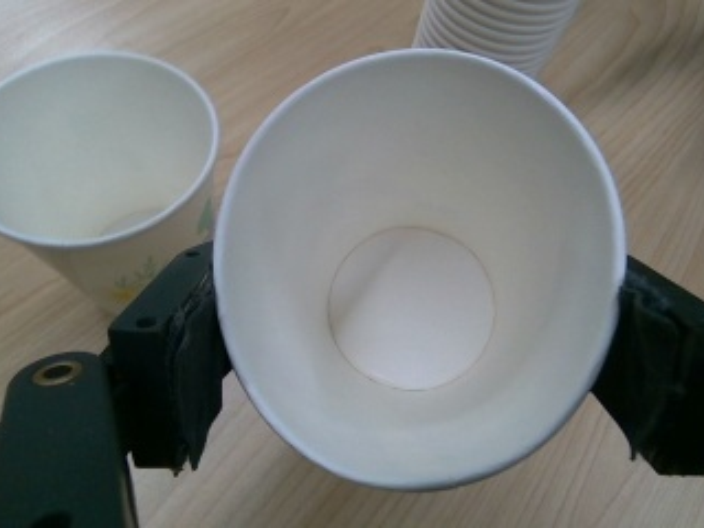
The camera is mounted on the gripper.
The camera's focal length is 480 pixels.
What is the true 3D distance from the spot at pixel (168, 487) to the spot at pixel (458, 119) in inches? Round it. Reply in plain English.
It's about 6 in.
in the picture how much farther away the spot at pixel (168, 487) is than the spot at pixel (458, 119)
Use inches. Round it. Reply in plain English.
Roughly 3 in.
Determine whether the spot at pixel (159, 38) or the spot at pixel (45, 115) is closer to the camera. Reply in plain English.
the spot at pixel (45, 115)
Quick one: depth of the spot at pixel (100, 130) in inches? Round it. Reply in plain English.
The spot at pixel (100, 130) sits about 7 in away.
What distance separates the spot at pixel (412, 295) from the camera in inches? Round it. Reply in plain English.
Maybe 5 in.
